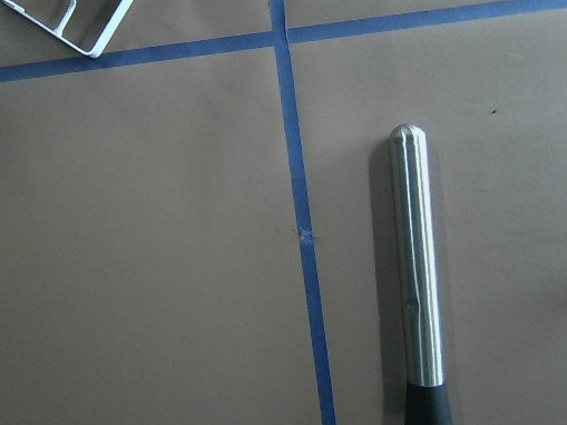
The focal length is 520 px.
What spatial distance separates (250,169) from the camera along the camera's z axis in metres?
0.347

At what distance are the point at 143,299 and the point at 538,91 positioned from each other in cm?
30.2

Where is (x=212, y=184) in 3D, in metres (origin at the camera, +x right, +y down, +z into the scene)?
(-0.048, -0.019, 0.347)

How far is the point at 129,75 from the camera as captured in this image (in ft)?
1.095

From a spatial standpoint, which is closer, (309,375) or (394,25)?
(394,25)

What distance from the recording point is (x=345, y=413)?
37.2cm

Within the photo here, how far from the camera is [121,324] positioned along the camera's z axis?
0.354 metres

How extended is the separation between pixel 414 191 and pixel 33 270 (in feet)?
0.854

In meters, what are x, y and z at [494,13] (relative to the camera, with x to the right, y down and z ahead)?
(0.139, -0.131, 0.344)

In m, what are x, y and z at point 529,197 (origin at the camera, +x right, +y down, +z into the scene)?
(0.168, -0.010, 0.362)

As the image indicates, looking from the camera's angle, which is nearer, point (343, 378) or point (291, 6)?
point (291, 6)

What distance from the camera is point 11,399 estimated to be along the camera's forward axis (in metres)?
0.355

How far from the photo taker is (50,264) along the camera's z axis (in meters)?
0.346

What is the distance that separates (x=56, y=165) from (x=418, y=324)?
263 millimetres

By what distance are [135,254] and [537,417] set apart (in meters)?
0.306

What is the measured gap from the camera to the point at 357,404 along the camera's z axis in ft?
1.220

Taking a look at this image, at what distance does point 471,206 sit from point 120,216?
0.782 ft

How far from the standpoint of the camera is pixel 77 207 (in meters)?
0.342

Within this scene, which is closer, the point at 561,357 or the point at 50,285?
the point at 50,285

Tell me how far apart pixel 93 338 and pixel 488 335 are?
0.274 metres

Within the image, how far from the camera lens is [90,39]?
32.8 centimetres
